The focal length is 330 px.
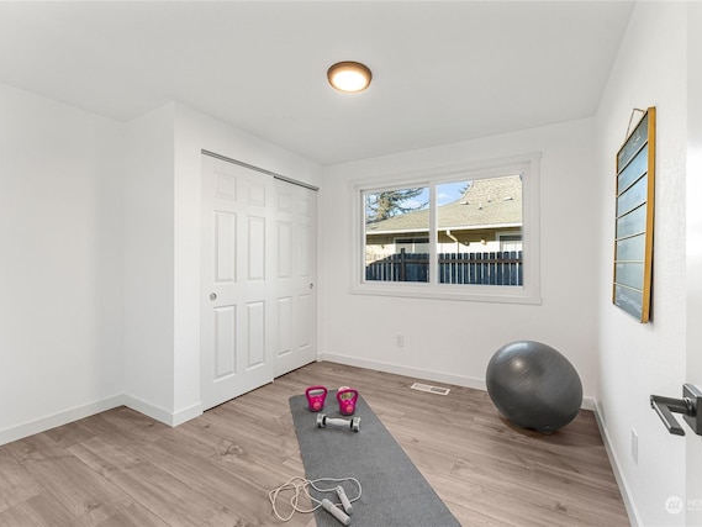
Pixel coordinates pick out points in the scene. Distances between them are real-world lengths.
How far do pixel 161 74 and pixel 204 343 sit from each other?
76.4 inches

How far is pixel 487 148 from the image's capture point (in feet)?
10.1

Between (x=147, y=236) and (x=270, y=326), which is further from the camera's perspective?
(x=270, y=326)

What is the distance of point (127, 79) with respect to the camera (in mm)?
2225

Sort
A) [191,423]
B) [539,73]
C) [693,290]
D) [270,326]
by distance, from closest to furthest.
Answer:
[693,290] < [539,73] < [191,423] < [270,326]

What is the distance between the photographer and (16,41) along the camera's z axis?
1.86m

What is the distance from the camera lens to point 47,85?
7.58 ft

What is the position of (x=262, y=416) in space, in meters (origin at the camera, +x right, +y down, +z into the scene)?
(-0.70, 1.20, 2.63)

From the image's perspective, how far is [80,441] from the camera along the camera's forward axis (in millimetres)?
2284

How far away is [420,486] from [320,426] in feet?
2.89

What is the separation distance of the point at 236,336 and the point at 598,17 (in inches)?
127

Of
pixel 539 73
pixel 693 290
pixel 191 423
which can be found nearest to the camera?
pixel 693 290

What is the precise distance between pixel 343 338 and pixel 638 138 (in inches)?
127

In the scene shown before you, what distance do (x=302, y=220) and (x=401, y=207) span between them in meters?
1.14

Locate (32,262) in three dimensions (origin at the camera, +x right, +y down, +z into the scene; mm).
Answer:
(-2236, -9, 2401)

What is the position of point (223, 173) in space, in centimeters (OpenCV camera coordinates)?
(-109, -78, 289)

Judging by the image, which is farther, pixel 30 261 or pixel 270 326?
pixel 270 326

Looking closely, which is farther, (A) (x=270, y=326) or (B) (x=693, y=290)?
(A) (x=270, y=326)

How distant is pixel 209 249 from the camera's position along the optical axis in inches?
109

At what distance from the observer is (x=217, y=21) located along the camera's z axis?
1677mm

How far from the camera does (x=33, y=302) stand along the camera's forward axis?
2407 millimetres

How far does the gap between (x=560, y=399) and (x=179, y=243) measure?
9.43ft

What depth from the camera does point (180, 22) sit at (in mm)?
1692
